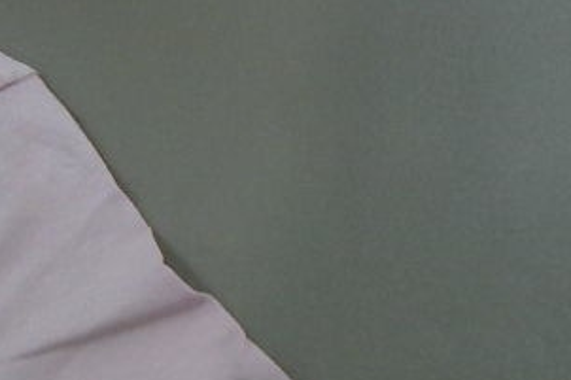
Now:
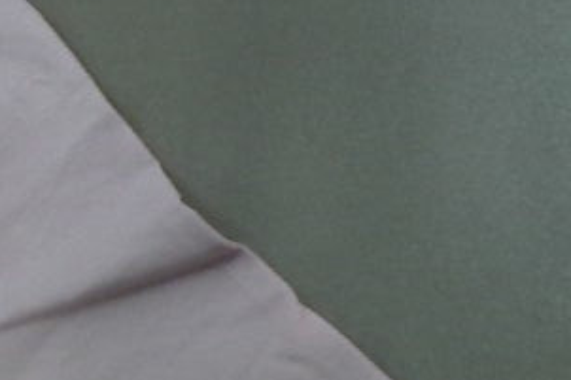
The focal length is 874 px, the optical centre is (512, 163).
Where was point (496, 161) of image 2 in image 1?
[398, 232]
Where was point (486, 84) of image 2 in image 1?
[396, 170]
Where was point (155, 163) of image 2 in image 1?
[148, 230]
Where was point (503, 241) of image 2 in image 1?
[399, 294]
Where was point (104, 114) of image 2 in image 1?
[112, 190]
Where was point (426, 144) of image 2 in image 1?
[347, 218]
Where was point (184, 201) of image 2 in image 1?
[165, 261]
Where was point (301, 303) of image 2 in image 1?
[248, 339]
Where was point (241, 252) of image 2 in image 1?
[206, 300]
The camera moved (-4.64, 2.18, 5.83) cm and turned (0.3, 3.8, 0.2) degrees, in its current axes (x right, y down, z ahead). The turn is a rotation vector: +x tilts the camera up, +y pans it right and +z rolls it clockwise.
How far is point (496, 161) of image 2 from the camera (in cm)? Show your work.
Same point in image 1: (398, 232)
Lens distortion: small
Without the rotation = (398, 232) rotated by (-0.3, -3.8, -0.2) degrees = (339, 238)
Parallax in x = 339 - 496 = -157 px
Pixels from centre = 339 - 512 = -173 px
Depth = (focal length × move right - pixels from centre × move ahead) / parallax = (874 × (-4.64) - (-173) × 5.83) / (-157) = (-4055.36 - (-1008.59)) / (-157) = -3046.77 / (-157) = 19.4 cm
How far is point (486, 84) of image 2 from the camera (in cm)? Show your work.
Same point in image 1: (396, 170)
Lens distortion: small
Without the rotation = (396, 170) rotated by (-0.3, -3.8, -0.2) degrees = (336, 175)
Parallax in x = 336 - 486 = -150 px
Pixels from centre = 336 - 512 = -176 px
Depth = (focal length × move right - pixels from centre × move ahead) / parallax = (874 × (-4.64) - (-176) × 5.83) / (-150) = (-4055.36 - (-1026.08)) / (-150) = -3029.28 / (-150) = 20.2 cm
